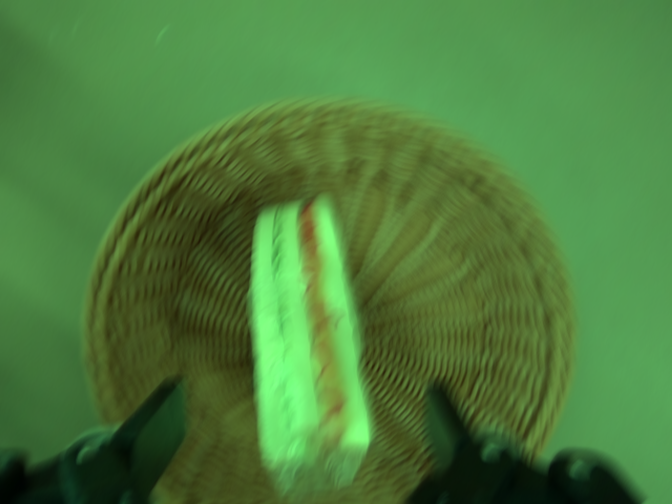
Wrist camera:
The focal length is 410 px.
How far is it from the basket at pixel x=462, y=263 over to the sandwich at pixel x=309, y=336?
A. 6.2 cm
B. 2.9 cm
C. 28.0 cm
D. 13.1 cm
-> D. 13.1 cm
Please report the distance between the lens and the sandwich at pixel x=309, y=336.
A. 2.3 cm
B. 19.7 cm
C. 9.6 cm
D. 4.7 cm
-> B. 19.7 cm
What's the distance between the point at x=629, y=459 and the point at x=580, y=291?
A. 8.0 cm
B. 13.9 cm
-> B. 13.9 cm
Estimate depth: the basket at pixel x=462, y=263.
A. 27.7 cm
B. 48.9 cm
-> A. 27.7 cm
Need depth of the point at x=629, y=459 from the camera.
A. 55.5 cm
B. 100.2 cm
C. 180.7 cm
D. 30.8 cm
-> D. 30.8 cm
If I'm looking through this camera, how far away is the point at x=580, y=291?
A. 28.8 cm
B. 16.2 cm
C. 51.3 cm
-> A. 28.8 cm
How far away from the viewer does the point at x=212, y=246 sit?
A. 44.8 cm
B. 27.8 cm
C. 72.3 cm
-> B. 27.8 cm
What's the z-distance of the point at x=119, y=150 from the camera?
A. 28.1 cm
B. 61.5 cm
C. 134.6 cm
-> A. 28.1 cm
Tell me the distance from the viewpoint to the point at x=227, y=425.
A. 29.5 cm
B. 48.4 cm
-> A. 29.5 cm
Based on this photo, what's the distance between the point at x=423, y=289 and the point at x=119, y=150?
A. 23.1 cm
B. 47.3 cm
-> A. 23.1 cm
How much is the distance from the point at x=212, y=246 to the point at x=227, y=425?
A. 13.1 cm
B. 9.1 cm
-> A. 13.1 cm
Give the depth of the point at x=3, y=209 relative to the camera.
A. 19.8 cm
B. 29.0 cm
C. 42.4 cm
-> B. 29.0 cm
